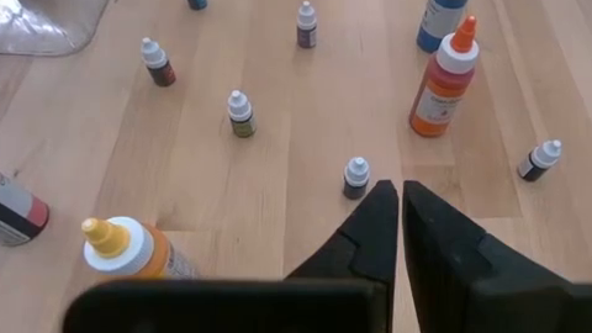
Input: To tow the tiny dark food coloring bottle at (x=544, y=156) toward the nearer side edge of the picture, do you pull it left?
(A) no
(B) yes
Output: A
Input: If the gripper swept sideways toward the small white-capped bottle at (x=239, y=106), which of its sides, left or right, would the gripper reach first, as seen from the camera?
(A) left
(B) right
Output: B
Input: If a conveyor moved the small white-capped bottle at (x=239, y=106) sideways until it reached the gripper, would it carry the small white-capped bottle at (x=239, y=106) left or right in the camera image?
(A) left
(B) right
Output: B
Input: Does nudging the tiny dark food coloring bottle at (x=544, y=156) on its left side, as the camera sees it, move it farther or closer, relative to the small dark bottle at (x=358, y=168)?
(A) closer
(B) farther
Output: B
